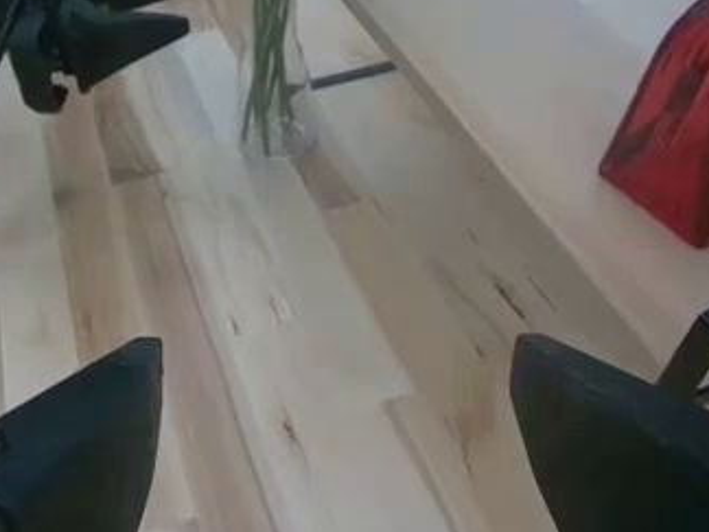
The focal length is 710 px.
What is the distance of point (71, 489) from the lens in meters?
0.068

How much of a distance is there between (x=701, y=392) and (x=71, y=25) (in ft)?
1.193

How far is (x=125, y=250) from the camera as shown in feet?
1.511

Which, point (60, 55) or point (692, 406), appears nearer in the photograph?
point (692, 406)

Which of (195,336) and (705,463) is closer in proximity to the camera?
(705,463)

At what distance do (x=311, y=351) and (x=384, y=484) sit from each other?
0.088 meters

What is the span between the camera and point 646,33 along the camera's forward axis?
1.221ft

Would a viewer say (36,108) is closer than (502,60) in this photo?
No

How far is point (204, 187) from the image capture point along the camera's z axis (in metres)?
0.503

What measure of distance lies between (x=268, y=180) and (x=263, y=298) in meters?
0.110

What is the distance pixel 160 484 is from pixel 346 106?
1.096 ft

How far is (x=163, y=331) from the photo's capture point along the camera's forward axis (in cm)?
41.8

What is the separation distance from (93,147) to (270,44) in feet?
0.555

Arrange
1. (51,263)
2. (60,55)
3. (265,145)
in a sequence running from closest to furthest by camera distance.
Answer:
(60,55)
(51,263)
(265,145)

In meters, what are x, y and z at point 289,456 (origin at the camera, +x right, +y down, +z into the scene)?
(-0.035, 0.098, 0.370)

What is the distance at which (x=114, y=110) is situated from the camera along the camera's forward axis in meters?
0.564

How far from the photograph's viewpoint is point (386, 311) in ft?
1.426

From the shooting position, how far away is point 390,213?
0.491m

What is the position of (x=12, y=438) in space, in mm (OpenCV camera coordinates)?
(-34, 17, 68)

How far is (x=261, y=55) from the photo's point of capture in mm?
476

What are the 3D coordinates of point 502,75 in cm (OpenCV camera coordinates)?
(6.9, -9.1, 34.5)

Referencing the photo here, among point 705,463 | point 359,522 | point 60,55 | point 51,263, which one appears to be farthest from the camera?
point 51,263

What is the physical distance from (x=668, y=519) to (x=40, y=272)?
44.1 centimetres
